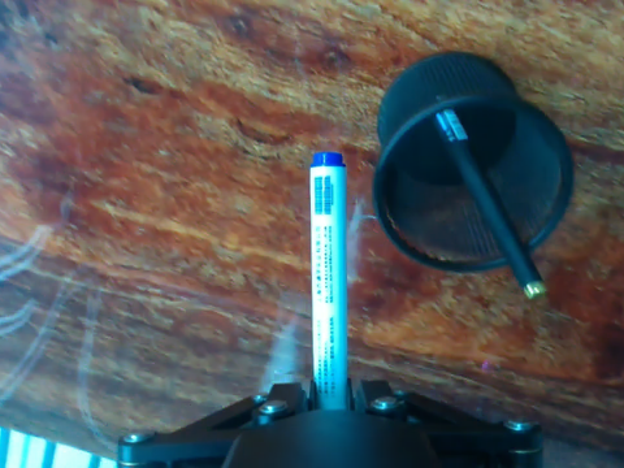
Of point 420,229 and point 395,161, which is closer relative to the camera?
point 395,161

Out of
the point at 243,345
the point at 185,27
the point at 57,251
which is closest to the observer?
the point at 185,27

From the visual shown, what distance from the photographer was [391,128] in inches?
11.72

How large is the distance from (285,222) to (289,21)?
5.07 inches

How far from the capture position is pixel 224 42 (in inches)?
13.31

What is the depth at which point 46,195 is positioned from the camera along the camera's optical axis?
39.9 centimetres

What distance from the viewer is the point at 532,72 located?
0.328 metres

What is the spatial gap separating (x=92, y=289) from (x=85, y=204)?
0.069 m

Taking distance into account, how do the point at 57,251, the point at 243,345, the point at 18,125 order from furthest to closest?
the point at 243,345 → the point at 57,251 → the point at 18,125

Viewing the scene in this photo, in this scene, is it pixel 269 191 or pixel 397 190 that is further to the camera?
pixel 269 191

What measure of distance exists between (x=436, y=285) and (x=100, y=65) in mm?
256

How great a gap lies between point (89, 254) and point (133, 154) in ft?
0.288

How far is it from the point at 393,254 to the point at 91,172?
205 mm

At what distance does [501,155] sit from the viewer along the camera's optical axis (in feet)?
1.131

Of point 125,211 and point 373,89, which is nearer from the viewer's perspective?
point 373,89

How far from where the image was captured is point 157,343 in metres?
0.455

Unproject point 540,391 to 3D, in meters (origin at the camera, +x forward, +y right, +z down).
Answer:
(0.444, 0.174, 0.121)

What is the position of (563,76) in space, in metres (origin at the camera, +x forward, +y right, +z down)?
(0.328, 0.143, -0.090)

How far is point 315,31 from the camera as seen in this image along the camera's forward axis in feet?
1.083

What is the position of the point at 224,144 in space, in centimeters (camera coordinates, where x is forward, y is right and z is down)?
(36.9, -5.5, -5.6)

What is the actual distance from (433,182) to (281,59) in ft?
0.390

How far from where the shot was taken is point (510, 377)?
1.443ft

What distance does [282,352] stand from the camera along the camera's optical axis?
0.448 metres
